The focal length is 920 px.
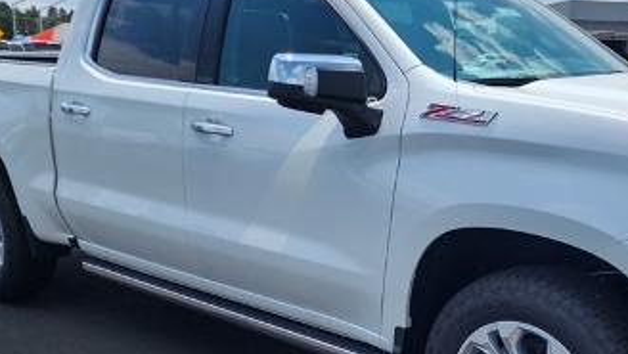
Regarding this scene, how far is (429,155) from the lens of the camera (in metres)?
3.16

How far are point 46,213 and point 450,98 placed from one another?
273 centimetres

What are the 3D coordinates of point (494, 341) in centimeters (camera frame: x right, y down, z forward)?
(60, 55, 301)

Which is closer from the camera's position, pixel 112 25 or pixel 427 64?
pixel 427 64

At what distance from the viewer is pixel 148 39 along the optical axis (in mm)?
4561

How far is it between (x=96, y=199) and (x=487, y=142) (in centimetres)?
234

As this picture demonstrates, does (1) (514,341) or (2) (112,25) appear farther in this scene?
(2) (112,25)

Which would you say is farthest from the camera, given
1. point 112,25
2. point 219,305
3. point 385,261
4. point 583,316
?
point 112,25

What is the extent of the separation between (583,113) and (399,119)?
0.72 m

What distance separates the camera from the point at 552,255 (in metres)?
3.05

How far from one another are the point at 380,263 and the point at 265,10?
50.6 inches

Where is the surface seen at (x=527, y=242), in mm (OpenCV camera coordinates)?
(718, 218, 3051)

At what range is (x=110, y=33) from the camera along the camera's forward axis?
15.9ft

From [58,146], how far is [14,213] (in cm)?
69

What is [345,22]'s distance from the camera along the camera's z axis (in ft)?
11.8

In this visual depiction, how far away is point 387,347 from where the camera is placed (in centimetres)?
337

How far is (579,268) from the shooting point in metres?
2.92

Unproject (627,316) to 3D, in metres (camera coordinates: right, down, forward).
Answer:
(0.96, 0.43, 2.73)

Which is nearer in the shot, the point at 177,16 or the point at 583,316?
the point at 583,316

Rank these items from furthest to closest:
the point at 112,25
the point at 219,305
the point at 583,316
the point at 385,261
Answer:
1. the point at 112,25
2. the point at 219,305
3. the point at 385,261
4. the point at 583,316

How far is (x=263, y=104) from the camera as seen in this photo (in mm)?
3777

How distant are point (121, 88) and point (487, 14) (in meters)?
1.75

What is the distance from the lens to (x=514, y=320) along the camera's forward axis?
2911 mm
